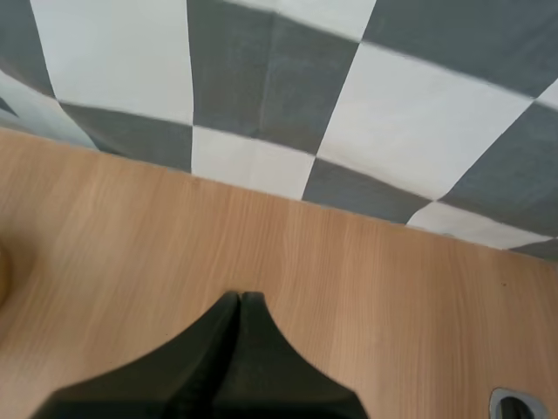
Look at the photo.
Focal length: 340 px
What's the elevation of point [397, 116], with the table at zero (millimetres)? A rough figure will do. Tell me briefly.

Its height is 175 millimeters.

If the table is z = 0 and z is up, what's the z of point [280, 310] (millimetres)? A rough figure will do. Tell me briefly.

It's 0 millimeters up.

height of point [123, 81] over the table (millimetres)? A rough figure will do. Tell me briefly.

Its height is 115 millimeters.

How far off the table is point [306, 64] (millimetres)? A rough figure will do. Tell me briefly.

Its height is 194 millimeters.

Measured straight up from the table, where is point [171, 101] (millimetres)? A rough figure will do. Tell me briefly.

Its height is 102 millimeters.

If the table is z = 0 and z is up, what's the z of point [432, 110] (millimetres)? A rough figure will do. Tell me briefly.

Its height is 195 millimeters.

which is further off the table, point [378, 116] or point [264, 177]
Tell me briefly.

It's point [378, 116].

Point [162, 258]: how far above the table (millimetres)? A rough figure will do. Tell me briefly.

Its height is 0 millimeters.

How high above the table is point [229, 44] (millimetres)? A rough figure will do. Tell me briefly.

It's 190 millimeters up.

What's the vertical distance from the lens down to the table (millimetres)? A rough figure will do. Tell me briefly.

The camera is at 420 millimeters.

